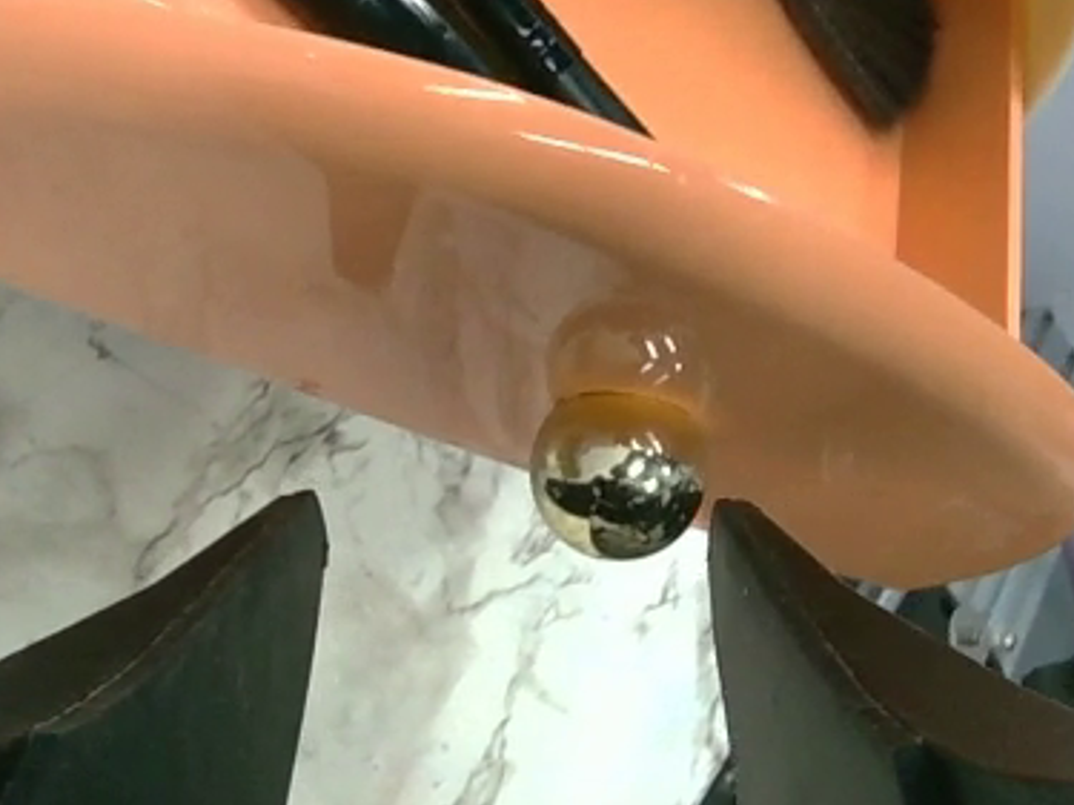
### If I'm looking through this camera, how far away is the small gold ball?
Maybe 12.5 cm.

### open gripper how much for the small gold ball?
2.0 cm, roughly.

